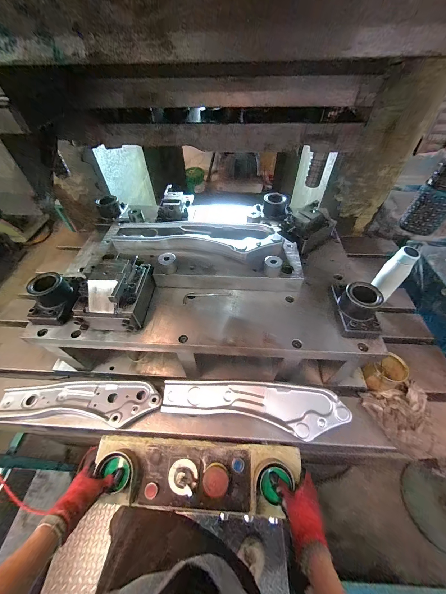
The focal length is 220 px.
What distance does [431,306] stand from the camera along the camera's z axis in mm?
1723

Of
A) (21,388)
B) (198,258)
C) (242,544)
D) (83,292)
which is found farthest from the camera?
(242,544)

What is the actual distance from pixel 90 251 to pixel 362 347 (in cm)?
75.4

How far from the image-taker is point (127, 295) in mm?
467

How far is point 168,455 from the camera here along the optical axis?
55.2 cm

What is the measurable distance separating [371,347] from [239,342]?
0.271 metres

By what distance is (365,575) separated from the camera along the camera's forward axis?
114.1 cm

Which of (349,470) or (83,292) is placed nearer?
(83,292)

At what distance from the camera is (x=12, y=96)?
19.9cm

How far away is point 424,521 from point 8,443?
7.261 ft

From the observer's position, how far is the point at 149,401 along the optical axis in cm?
58.7

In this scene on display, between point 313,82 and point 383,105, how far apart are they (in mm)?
616

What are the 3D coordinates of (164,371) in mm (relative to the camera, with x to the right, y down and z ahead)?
(-168, 214, 645)

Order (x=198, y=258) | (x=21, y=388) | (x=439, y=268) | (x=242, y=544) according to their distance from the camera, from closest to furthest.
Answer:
(x=198, y=258), (x=21, y=388), (x=242, y=544), (x=439, y=268)

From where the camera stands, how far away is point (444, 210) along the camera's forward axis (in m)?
0.294

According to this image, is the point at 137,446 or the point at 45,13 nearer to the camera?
the point at 45,13

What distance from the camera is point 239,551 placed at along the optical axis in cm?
93.3

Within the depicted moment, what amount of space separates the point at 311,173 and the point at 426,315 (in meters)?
2.048

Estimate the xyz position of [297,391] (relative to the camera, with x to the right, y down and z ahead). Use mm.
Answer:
(181, 228, 540)

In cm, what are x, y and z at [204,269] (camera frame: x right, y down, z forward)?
(-4.7, -7.0, 55.9)

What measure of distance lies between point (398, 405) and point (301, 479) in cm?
30.8

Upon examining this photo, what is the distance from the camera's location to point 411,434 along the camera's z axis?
0.539m

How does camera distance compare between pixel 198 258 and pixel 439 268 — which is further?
pixel 439 268
